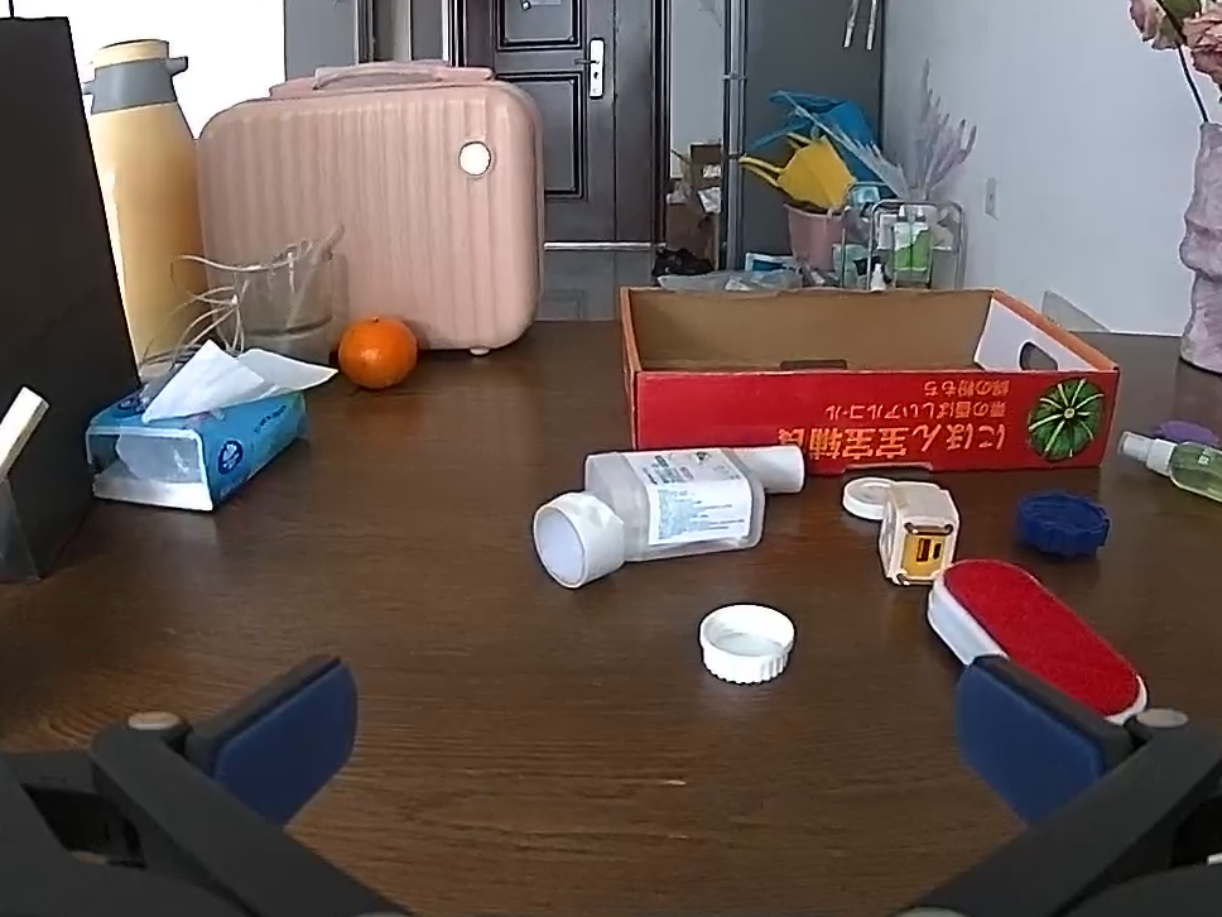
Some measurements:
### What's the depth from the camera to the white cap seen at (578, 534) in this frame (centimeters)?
45.7 cm

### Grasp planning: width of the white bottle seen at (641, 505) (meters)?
0.060 m

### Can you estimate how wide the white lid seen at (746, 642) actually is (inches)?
1.6 in

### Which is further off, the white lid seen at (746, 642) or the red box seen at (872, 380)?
the red box

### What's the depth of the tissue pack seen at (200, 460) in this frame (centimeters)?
52.9 cm

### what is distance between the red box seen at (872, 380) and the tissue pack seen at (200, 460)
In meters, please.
0.417 m

